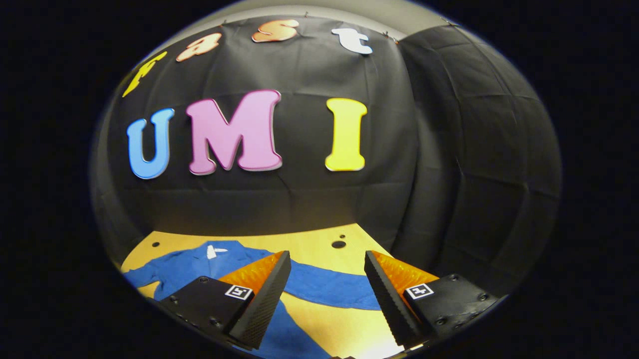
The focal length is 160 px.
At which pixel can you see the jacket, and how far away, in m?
[199, 264], 0.335 m

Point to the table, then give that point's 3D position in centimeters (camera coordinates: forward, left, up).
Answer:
[309, 242], at (55.3, 4.1, -24.7)

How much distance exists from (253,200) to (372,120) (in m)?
0.602

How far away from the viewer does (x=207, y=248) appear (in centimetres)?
43.9

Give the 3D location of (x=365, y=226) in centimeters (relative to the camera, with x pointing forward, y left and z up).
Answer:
(74.8, -22.3, -24.4)

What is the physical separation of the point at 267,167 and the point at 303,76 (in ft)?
1.383

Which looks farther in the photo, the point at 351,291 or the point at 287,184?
the point at 287,184

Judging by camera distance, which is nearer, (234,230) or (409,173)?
(234,230)

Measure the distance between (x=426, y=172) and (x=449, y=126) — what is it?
0.295 meters

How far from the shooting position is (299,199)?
0.613m

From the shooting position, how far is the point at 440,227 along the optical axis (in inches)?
23.25

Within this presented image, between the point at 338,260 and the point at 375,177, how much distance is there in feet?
1.405

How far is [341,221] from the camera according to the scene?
70.1 centimetres

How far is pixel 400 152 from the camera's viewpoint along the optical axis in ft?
2.248

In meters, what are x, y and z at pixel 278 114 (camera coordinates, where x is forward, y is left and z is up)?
(0.494, 0.145, 0.271)

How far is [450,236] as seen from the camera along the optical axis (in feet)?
1.709

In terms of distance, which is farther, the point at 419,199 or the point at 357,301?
the point at 419,199

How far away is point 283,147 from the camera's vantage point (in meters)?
0.535

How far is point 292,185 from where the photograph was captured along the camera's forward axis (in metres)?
0.588
